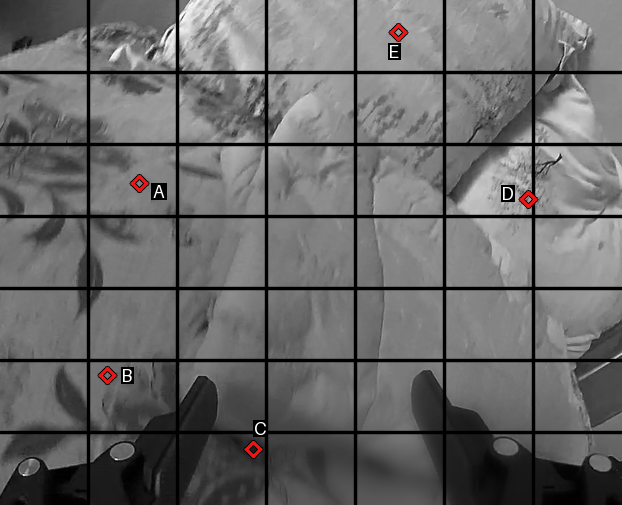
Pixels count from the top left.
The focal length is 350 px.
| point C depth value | 140 millimeters |
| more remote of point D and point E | point D |
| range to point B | 121 millimeters |
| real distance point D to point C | 435 millimeters |
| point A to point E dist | 282 millimeters |
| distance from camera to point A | 202 millimeters |
